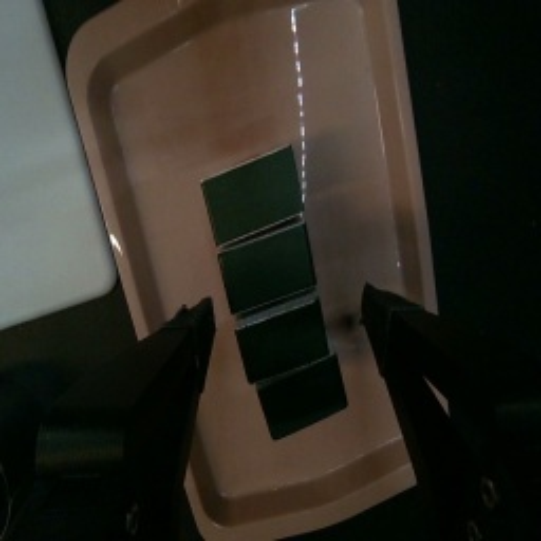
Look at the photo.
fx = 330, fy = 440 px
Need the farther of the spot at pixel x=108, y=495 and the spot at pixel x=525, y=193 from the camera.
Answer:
The spot at pixel x=525, y=193.
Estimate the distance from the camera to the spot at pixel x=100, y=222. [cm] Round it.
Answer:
17cm.
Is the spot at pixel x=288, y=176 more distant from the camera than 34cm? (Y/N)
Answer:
N.
